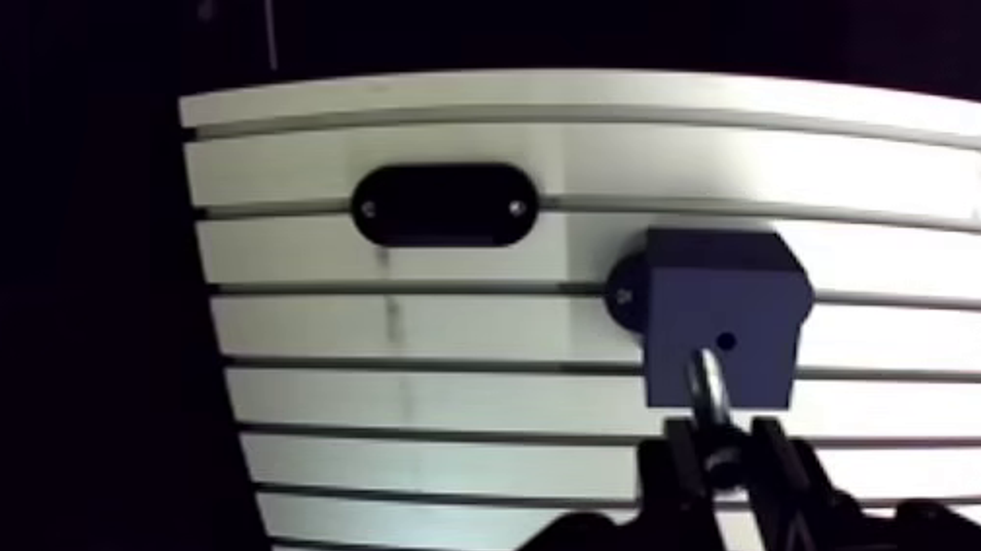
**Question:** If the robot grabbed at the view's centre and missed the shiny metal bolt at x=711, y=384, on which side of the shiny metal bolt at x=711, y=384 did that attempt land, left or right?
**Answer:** left

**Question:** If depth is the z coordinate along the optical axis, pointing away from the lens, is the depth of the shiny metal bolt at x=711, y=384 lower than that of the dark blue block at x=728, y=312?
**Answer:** yes

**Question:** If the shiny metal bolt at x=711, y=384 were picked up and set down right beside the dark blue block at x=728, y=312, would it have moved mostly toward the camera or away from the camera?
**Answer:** away from the camera

